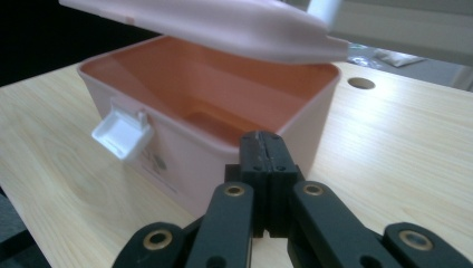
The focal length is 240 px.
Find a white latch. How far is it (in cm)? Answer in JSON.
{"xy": [124, 131], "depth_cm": 18.3}
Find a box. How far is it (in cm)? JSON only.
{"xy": [209, 95], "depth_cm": 35.7}
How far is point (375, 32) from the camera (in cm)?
147.0
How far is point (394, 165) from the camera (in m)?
0.300
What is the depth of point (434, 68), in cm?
193.2
